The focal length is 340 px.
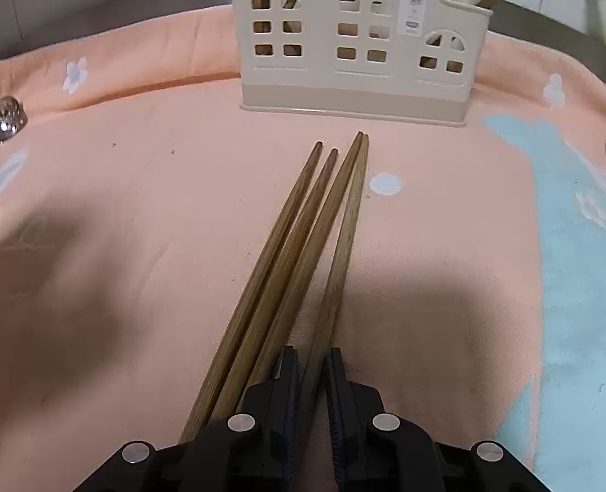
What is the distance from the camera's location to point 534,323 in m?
0.13

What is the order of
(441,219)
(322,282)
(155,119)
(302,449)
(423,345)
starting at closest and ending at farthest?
(302,449)
(423,345)
(322,282)
(441,219)
(155,119)

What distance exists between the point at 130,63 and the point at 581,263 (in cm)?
43.3

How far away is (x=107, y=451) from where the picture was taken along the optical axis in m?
0.10

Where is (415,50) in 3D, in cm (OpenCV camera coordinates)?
(8.0, -14.4, 20.9)

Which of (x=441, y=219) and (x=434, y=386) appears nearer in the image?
(x=434, y=386)

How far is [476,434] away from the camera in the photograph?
102 millimetres

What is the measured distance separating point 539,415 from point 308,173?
177 mm

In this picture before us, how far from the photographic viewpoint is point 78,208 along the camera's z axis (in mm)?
190

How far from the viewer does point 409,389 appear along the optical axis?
4.56 inches

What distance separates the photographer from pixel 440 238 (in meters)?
0.17

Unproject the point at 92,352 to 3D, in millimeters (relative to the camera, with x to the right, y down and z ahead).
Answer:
(-93, 45, 124)

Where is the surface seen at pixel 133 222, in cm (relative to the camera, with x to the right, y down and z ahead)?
(-9.7, -1.5, 17.8)

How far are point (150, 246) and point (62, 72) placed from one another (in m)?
0.33

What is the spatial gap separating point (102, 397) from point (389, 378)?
11.6cm

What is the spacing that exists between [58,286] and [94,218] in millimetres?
51

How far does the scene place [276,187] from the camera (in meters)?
0.20

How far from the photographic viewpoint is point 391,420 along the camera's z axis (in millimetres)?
72

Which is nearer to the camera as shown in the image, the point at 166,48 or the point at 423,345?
the point at 423,345

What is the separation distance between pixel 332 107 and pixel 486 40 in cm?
19.8

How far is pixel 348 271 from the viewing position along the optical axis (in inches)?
6.05

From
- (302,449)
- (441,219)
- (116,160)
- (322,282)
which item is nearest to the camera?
(302,449)
